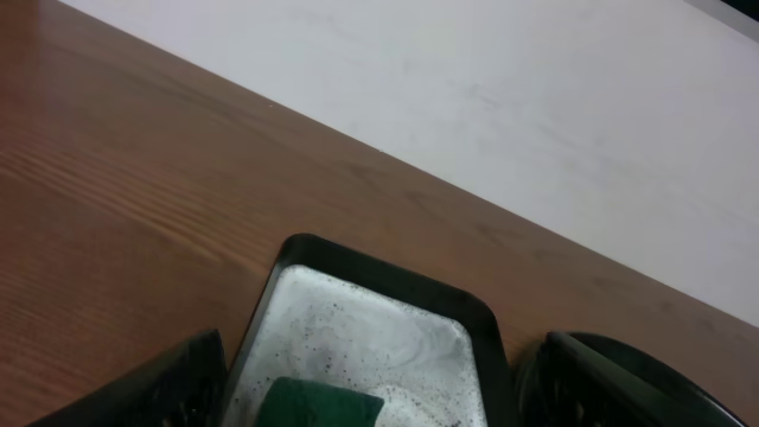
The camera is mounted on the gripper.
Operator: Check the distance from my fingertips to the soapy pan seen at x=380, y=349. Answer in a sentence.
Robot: Measured from the fingertips, the soapy pan seen at x=380, y=349 is 20.2 centimetres away.
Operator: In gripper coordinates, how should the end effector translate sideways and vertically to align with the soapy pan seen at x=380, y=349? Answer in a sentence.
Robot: In the gripper's own frame, pointing the fingers straight at the soapy pan seen at x=380, y=349 calls for a shift of 0.1 centimetres to the left and 14.4 centimetres down.
